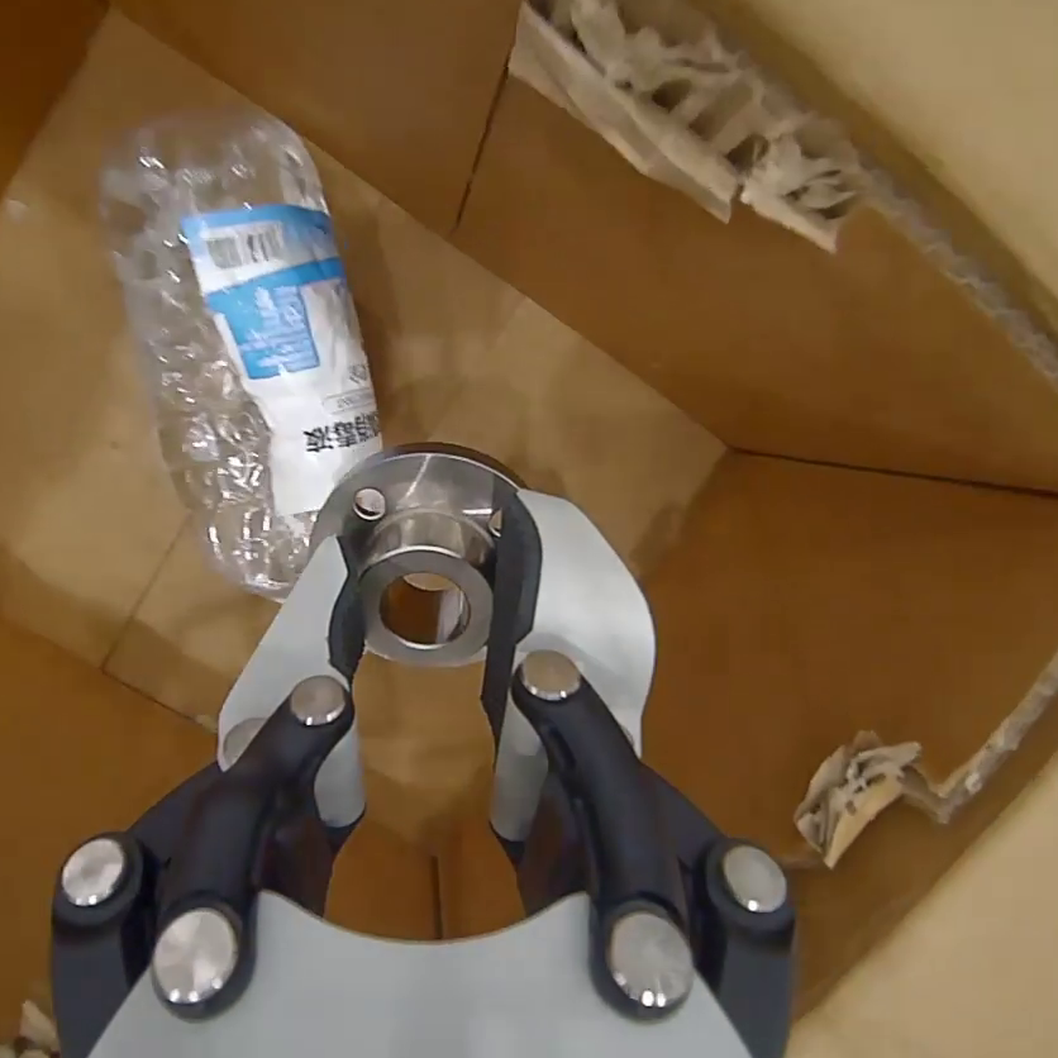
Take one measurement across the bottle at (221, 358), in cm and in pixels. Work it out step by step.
Physical span ≈ 7.4 cm
Edges: (145, 378), (357, 323)
Span in the image = √((357 - 145)² + (378 - 323)²) = 219 px
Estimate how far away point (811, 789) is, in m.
0.14
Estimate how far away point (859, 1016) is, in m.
0.13
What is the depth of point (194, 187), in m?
0.18
